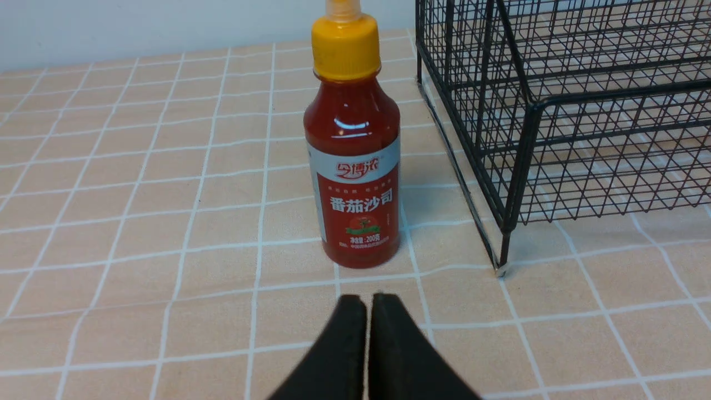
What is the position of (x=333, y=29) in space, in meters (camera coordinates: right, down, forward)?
(-0.011, -0.077, 0.219)

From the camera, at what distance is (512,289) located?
0.290 metres

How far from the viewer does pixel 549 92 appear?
45.0 cm

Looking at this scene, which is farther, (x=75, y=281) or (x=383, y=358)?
(x=75, y=281)

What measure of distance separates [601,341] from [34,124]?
472 millimetres

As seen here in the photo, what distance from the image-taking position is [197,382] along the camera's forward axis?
25.3cm

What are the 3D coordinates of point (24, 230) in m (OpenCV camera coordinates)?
(-0.226, 0.017, 0.341)

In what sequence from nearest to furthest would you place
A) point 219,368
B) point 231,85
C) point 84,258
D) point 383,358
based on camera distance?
point 383,358
point 219,368
point 84,258
point 231,85

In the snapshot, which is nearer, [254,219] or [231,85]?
[254,219]

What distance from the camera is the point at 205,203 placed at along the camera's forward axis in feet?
1.171

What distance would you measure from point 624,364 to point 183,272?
251 mm

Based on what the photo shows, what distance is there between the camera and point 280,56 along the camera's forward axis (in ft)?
1.724

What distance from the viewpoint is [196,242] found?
0.328 metres

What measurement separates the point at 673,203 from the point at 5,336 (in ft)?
1.371

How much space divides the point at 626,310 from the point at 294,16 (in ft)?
1.391

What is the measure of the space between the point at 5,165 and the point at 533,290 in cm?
40.3

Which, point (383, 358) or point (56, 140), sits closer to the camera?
point (383, 358)

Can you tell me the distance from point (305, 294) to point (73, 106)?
32.3cm

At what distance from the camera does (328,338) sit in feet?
0.303

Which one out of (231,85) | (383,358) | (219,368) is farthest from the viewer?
(231,85)

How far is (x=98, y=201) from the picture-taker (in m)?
0.362

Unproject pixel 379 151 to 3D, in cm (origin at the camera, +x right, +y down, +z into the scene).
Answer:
(1.1, -2.7, 25.1)

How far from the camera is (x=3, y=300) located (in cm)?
29.7
